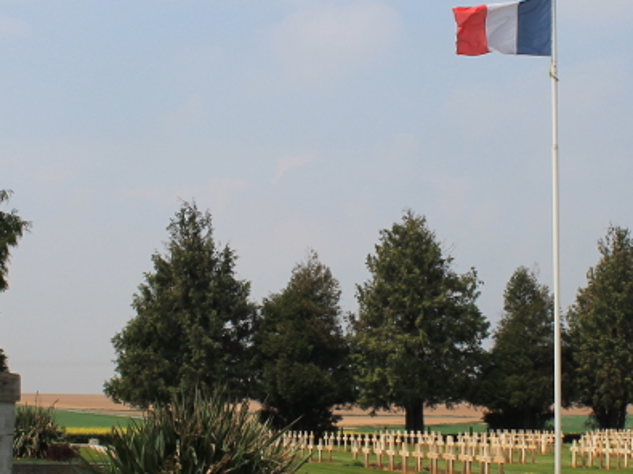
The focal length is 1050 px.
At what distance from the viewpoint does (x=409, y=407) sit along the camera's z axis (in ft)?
171

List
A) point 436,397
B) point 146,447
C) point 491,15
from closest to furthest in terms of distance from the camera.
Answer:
point 146,447 < point 491,15 < point 436,397

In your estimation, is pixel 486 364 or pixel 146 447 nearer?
pixel 146 447

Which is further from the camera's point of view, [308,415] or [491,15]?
[308,415]

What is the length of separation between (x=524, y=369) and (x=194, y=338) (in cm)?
1727

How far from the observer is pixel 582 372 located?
54539 millimetres

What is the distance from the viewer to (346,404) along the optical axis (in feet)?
191

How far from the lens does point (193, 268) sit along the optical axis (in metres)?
56.4

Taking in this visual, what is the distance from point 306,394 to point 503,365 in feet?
34.8

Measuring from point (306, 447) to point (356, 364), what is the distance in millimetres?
40447

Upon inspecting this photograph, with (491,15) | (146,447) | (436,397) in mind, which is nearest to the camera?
(146,447)

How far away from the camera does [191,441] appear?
1105 cm

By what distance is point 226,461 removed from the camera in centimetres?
1083

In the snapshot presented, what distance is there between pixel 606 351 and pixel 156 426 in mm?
45338

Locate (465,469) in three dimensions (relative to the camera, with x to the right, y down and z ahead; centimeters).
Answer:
(379, 592, 2661)

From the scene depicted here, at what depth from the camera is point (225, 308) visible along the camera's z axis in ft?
184

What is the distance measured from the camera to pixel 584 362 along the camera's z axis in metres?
54.7

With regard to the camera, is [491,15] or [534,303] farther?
[534,303]

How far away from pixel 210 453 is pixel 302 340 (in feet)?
145

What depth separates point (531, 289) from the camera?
195 ft

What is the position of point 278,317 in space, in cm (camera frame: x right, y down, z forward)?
(-207, 438, 5692)

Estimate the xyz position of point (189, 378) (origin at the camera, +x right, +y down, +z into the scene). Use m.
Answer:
(-6.45, 7.25, 53.87)

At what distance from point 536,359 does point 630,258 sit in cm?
730
